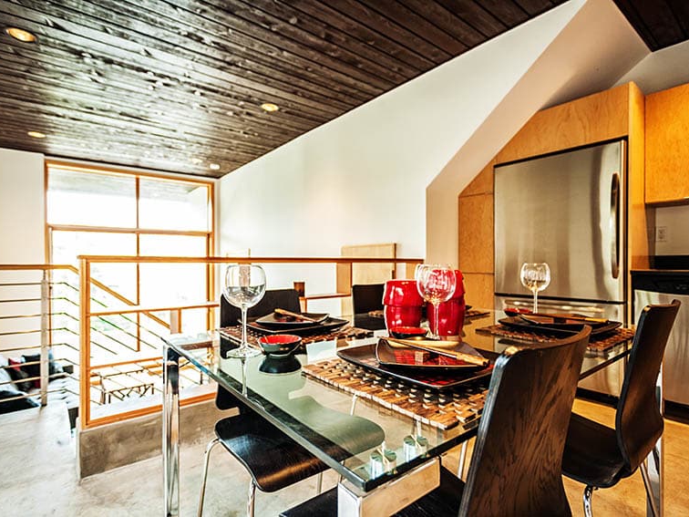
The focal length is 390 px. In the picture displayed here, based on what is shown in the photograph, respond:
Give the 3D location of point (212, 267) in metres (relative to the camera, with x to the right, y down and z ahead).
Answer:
(-2.27, 0.16, 6.75)

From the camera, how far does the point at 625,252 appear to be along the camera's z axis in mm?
2460

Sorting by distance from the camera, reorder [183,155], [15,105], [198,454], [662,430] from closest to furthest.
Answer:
[662,430] < [198,454] < [15,105] < [183,155]

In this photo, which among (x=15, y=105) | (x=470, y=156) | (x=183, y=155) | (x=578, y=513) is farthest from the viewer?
(x=183, y=155)

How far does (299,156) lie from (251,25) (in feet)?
7.62

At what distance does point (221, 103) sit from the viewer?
3.70 metres

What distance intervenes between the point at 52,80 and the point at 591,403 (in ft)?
15.8

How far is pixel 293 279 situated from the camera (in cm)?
489

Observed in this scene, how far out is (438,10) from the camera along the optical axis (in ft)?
7.69

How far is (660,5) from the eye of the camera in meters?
2.31

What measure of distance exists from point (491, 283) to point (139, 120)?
386 centimetres

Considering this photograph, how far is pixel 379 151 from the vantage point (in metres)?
3.60

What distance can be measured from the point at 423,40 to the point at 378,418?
2.73m

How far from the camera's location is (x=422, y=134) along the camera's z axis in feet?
10.4

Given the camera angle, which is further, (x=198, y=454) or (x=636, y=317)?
(x=636, y=317)

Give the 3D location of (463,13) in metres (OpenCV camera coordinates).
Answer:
(0.73, -1.50, 2.39)

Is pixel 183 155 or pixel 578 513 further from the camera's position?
pixel 183 155

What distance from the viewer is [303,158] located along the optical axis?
469 cm

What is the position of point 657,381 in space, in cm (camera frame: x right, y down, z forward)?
(108, 42, 134)

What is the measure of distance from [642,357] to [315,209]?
3.78 meters

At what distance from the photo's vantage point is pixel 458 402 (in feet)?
2.22

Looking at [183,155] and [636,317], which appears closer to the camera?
[636,317]

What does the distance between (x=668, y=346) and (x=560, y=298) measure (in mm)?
642
